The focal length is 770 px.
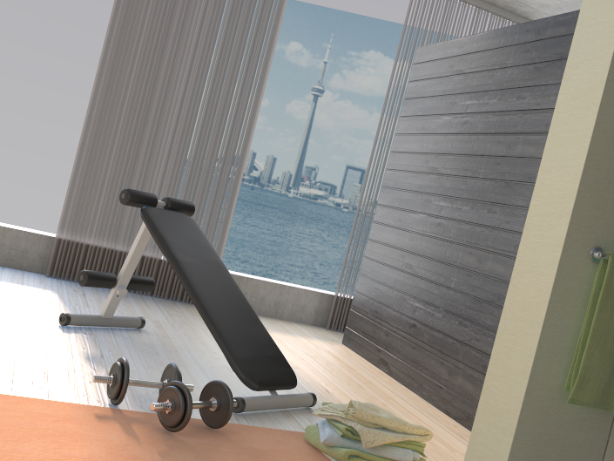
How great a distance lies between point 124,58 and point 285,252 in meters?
30.2

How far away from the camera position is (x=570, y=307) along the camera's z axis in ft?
6.91

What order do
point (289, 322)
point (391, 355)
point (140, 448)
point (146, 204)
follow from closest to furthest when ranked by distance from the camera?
1. point (140, 448)
2. point (146, 204)
3. point (391, 355)
4. point (289, 322)

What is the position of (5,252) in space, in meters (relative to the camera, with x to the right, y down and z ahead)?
(-1.96, 0.14, 5.18)

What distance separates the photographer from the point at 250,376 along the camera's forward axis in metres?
3.25

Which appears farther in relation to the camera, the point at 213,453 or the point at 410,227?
the point at 410,227

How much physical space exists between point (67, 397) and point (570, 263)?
6.00 ft

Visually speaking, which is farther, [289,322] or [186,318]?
[289,322]

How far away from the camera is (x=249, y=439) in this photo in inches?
112

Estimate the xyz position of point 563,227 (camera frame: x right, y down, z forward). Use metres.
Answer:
(0.71, -0.01, 2.09)

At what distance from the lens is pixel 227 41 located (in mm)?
5421

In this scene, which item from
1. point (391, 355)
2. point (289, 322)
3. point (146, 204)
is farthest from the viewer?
point (289, 322)

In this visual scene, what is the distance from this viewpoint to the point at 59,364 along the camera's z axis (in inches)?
128

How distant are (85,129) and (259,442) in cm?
303

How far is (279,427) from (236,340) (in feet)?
1.55

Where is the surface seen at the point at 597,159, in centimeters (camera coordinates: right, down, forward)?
(80, -20, 208)

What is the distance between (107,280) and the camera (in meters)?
3.99

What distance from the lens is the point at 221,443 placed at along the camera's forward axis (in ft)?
8.98

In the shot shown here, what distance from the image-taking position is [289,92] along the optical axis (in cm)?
3541

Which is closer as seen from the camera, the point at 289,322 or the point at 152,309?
the point at 152,309

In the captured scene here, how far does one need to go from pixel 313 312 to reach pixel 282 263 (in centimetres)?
2950

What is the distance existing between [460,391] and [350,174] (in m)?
31.1

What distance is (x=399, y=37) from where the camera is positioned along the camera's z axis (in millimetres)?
34524
